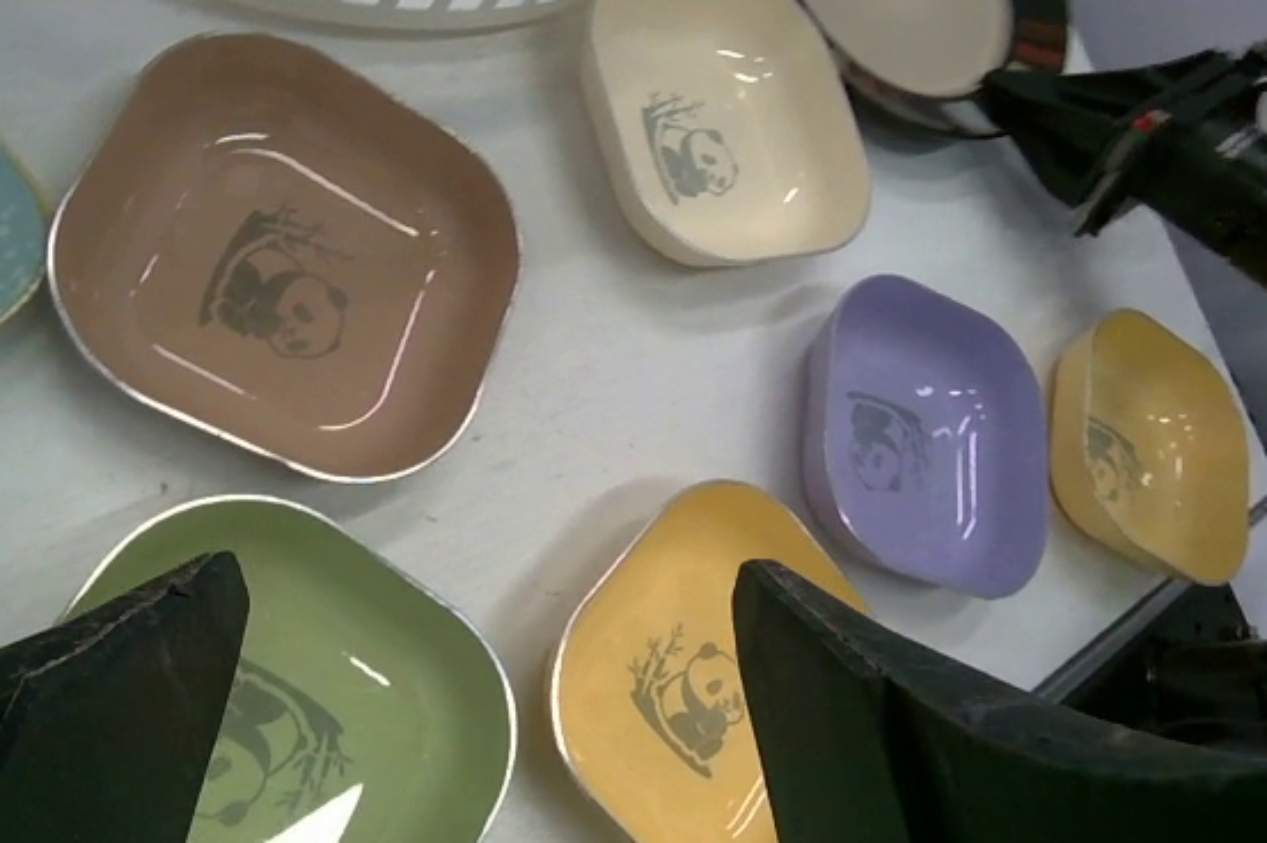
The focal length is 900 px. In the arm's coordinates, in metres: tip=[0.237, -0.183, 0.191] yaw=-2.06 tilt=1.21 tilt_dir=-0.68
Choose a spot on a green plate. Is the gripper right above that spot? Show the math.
Green plate: pixel (363, 754)
Spot straight below the gripper: (265, 651)
Offset right in the image ≈ 0.035 m
Offset up in the image ≈ -0.034 m
Image right, in the arm's axes = (cos(yaw), sin(yaw)) = (cos(-2.06), sin(-2.06)) = (-0.470, -0.883)
Image up, in the arm's axes = (-sin(yaw), cos(yaw)) = (0.883, -0.470)
Move = offset right · image right + offset up · image up = 0.035 · (-0.470, -0.883) + (-0.034) · (0.883, -0.470) = (-0.046, -0.015) m
New position = tip + move = (0.237, -0.183) + (-0.046, -0.015) = (0.191, -0.198) m
Length of the move = √((-0.046)² + (-0.015)²) = 0.048 m
Lined up (within 0.02 m)? 0.048 ≥ 0.02, so no
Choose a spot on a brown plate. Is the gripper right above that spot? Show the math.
Brown plate: pixel (287, 260)
Spot straight below the gripper: (265, 651)
Offset right in the image ≈ -0.005 m, ignoring height (the point only appears right of the landing spot because of the viewpoint)
Offset up in the image ≈ 0.140 m
Image right, in the arm's axes = (cos(yaw), sin(yaw)) = (cos(-2.06), sin(-2.06)) = (-0.470, -0.883)
Image up, in the arm's axes = (-sin(yaw), cos(yaw)) = (0.883, -0.470)
Move = offset right · image right + offset up · image up = -0.005 · (-0.470, -0.883) + 0.140 · (0.883, -0.470) = (0.126, -0.061) m
New position = tip + move = (0.237, -0.183) + (0.126, -0.061) = (0.363, -0.244) m
Length of the move = √(0.126² + (-0.061)²) = 0.140 m
Lined up (within 0.02 m)? 0.140 ≥ 0.02, so no
